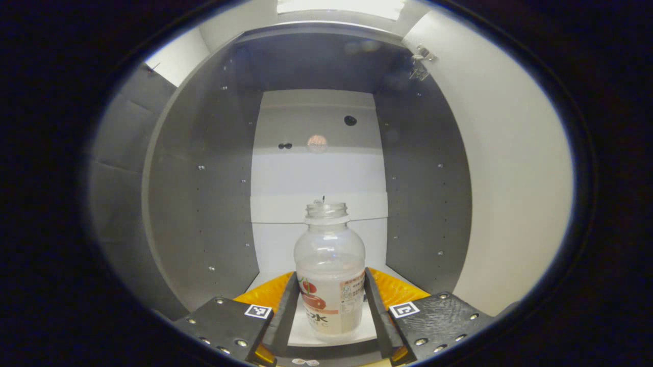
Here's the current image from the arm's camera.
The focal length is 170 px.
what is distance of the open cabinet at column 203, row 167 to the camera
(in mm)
186 millimeters
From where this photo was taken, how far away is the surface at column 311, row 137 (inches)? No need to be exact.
17 inches
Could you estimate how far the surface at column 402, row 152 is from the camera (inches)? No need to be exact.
13 inches
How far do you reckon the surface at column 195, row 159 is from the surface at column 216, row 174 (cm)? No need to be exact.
6 centimeters
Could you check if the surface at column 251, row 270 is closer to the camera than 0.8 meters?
Yes
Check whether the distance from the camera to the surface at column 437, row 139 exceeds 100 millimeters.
Yes
